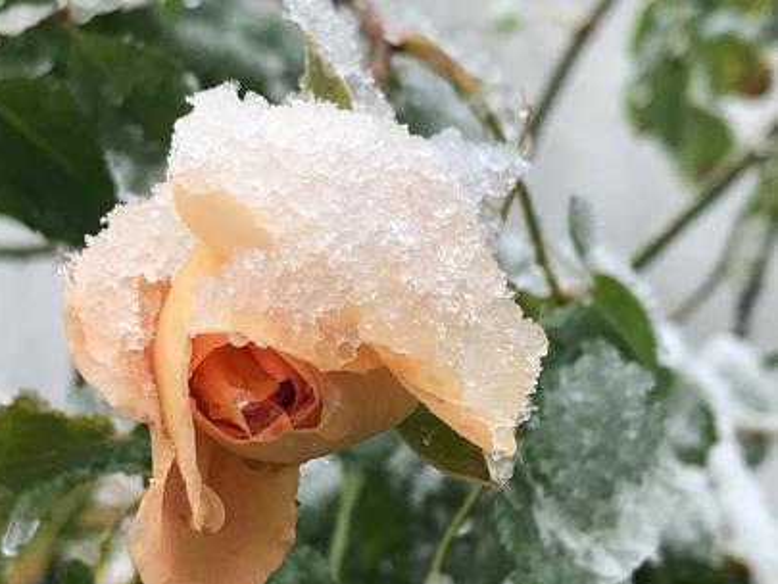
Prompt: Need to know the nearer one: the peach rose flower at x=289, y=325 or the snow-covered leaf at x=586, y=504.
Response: The peach rose flower

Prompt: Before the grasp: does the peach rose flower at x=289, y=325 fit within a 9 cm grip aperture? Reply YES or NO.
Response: YES

